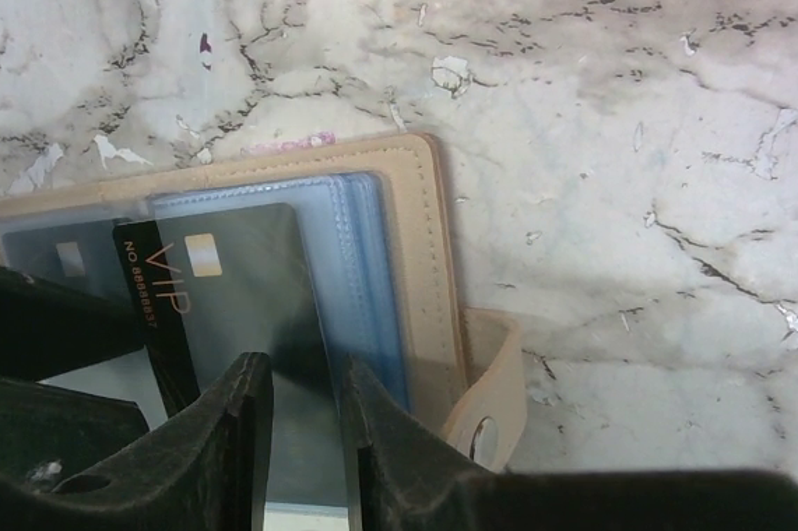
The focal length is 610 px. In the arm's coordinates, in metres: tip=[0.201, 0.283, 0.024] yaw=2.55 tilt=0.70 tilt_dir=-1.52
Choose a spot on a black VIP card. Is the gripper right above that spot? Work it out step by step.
Black VIP card: pixel (217, 270)
Spot straight below the gripper: (312, 362)
Offset right in the picture ≈ -0.024 m
Offset up in the picture ≈ 0.022 m
Picture right, in the arm's axes = (cos(yaw), sin(yaw)) = (cos(2.55), sin(2.55)) = (-0.830, 0.558)
Picture up, in the arm's axes = (-sin(yaw), cos(yaw)) = (-0.558, -0.830)
Move = offset right × picture right + offset up × picture up = -0.024 × (-0.830, 0.558) + 0.022 × (-0.558, -0.830) = (0.008, -0.032) m
Target = tip + move = (0.201, 0.283) + (0.008, -0.032) = (0.209, 0.251) m
Distance to move = √(0.008² + (-0.032)²) = 0.033 m
Lined up (within 0.02 m)? 0.033 ≥ 0.02, so no
